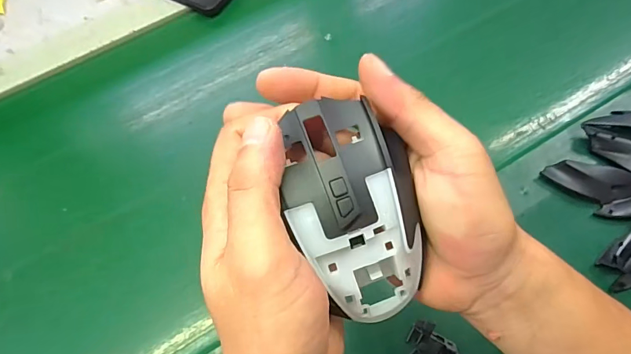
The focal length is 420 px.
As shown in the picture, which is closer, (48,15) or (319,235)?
(319,235)

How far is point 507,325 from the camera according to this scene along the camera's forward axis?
0.736 ft

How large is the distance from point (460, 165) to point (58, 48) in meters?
0.550

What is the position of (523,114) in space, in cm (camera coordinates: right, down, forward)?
(23.6, -6.9, 45.4)

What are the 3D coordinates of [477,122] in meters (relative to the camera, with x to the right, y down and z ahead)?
(0.184, -0.060, 0.457)

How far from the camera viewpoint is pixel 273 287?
0.166 m

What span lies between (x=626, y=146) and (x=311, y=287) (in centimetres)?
41.0

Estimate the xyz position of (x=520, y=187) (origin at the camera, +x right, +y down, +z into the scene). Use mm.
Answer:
(216, 11, 417)

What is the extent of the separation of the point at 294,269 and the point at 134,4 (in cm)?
52.7

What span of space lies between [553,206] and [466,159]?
0.270 metres

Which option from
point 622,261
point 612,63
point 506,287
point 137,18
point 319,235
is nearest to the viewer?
point 319,235

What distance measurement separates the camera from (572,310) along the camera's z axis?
0.215 metres

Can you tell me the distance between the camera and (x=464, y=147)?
0.192 m

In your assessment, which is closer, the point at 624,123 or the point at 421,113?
the point at 421,113

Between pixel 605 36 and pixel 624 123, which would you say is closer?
pixel 624 123

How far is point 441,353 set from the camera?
0.350 meters

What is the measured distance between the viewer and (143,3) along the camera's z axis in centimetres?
57.4

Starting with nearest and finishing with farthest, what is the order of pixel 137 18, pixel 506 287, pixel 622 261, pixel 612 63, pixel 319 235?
pixel 319 235 < pixel 506 287 < pixel 622 261 < pixel 612 63 < pixel 137 18

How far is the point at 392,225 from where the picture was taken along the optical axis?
0.192 metres

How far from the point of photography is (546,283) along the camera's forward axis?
0.212 m

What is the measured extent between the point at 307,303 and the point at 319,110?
8.9cm

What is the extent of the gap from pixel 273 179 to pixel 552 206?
33.9 centimetres

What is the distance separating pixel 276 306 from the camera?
0.545 ft
